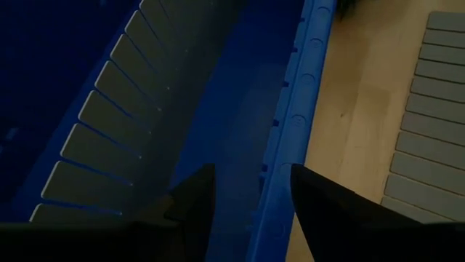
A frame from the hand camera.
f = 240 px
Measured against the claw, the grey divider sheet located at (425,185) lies right.
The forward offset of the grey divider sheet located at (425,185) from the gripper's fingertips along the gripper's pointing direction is 15.0 cm.
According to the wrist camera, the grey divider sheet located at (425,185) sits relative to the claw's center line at 10.1 cm down.
